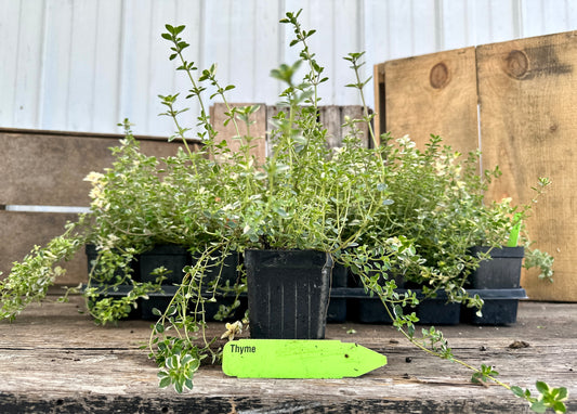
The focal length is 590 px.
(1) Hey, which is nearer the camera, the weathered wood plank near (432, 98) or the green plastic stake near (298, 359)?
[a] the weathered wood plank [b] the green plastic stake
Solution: [b]
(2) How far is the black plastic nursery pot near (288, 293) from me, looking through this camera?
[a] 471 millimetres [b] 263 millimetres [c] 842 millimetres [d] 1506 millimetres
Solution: [a]
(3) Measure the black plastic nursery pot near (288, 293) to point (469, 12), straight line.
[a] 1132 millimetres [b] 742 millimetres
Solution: [a]
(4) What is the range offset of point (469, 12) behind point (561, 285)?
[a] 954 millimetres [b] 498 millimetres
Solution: [b]
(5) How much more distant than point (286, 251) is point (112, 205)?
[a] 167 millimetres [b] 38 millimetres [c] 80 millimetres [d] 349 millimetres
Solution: [a]
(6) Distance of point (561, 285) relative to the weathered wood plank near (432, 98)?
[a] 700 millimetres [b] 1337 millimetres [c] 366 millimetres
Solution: [c]
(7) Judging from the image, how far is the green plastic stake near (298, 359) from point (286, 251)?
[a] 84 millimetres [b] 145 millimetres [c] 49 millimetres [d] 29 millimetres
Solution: [a]
